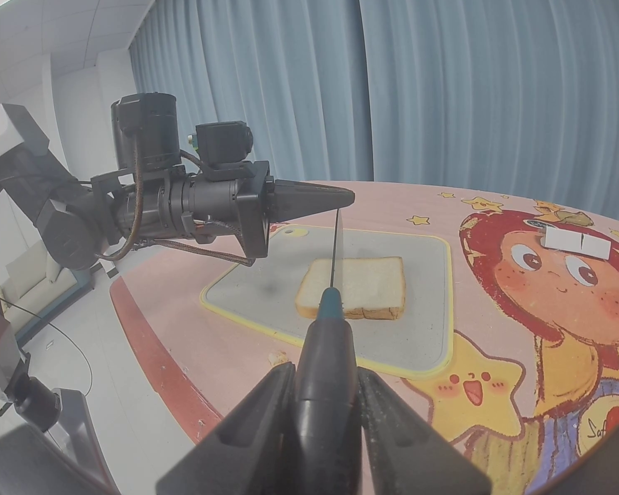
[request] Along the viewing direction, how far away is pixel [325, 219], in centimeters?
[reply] approx. 37 centimeters
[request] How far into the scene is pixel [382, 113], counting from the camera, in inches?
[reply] approx. 33 inches
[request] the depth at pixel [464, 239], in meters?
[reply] approx. 0.24 meters
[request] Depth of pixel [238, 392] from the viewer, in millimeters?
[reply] approx. 130 millimeters
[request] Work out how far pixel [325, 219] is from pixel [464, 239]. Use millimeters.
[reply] approx. 219 millimeters
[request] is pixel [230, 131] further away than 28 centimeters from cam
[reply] no
